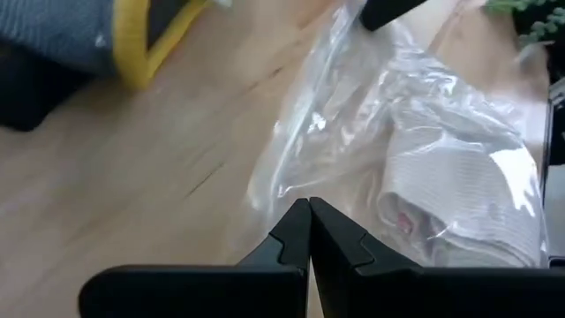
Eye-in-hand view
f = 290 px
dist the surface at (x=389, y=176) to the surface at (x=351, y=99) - 2 inches
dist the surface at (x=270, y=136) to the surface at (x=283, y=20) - 3 inches
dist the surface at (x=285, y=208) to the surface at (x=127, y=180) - 3 inches
